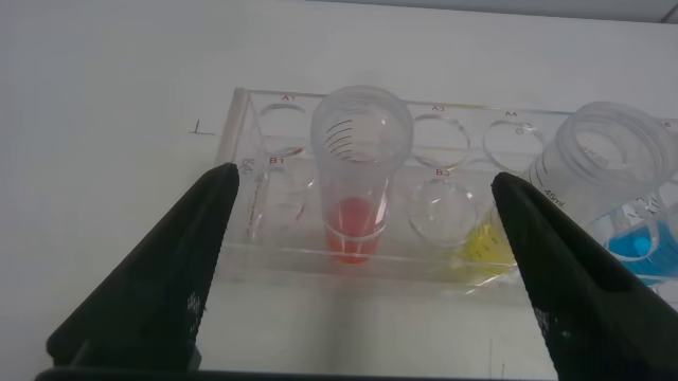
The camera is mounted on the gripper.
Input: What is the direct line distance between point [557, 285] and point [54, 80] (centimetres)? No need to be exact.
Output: 37 cm.
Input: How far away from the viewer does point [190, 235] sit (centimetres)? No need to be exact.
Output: 9 cm.
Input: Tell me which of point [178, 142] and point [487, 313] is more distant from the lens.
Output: Point [178, 142].
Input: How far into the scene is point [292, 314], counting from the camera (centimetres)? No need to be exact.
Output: 20 cm.
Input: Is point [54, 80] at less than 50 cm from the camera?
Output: Yes.
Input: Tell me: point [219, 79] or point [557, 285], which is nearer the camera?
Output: Point [557, 285].
